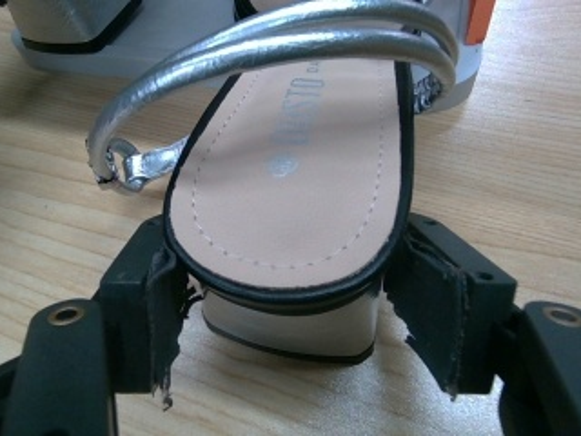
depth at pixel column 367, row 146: 7.9 cm
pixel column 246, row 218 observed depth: 7.0 cm
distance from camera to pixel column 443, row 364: 7.5 cm
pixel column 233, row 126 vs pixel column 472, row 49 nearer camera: pixel column 233, row 126
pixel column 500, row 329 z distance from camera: 6.9 cm
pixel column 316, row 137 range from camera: 8.0 cm
